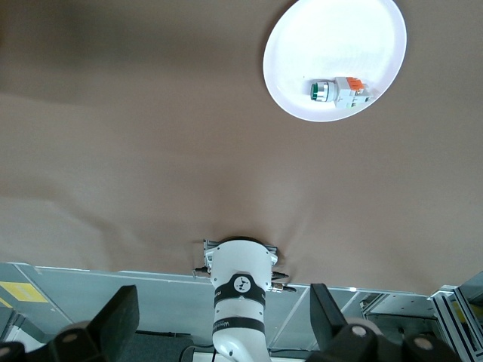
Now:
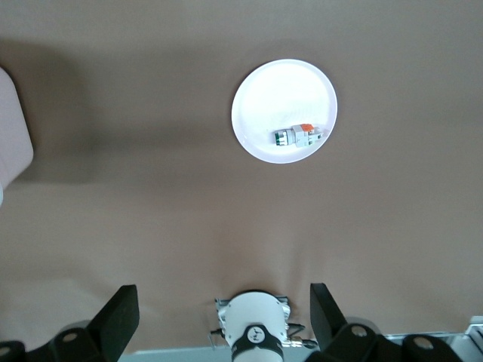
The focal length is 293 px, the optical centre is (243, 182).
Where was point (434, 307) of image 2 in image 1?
[413, 274]
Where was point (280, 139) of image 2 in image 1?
[318, 93]
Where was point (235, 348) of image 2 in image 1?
[219, 292]
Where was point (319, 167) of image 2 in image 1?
[352, 130]
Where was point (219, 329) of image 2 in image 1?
[205, 267]
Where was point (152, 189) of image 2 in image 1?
[149, 123]
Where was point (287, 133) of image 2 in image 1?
[329, 86]
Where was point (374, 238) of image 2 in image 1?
[383, 211]
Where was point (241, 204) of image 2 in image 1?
[251, 156]
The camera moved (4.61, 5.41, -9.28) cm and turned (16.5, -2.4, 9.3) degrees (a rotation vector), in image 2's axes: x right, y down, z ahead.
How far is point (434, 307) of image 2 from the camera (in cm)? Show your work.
In image 1: (413, 274)
Lens distortion: small
Without the rotation = (413, 274) rotated by (-16.5, 2.4, -9.3) degrees = (477, 346)
Shift in x = 477 − 434 = 43 px
Pixels from centre = 477 − 243 = 234 px
Depth = (focal length × move right − pixels from centre × move ahead) / shift = (293 × 4.61 − 234 × (-9.28)) / 43 = (1350.73 − (-2171.52)) / 43 = 3522.25 / 43 = 81.9 cm
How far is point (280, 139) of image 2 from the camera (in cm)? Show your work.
In image 1: (318, 93)
Lens distortion: small
Without the rotation = (318, 93) rotated by (-16.5, 2.4, -9.3) degrees = (319, 168)
Shift in x = 319 − 280 = 39 px
Pixels from centre = 319 − 243 = 76 px
Depth = (focal length × move right − pixels from centre × move ahead) / shift = (293 × 4.61 − 76 × (-9.28)) / 39 = (1350.73 − (-705.28)) / 39 = 2056.01 / 39 = 52.7 cm
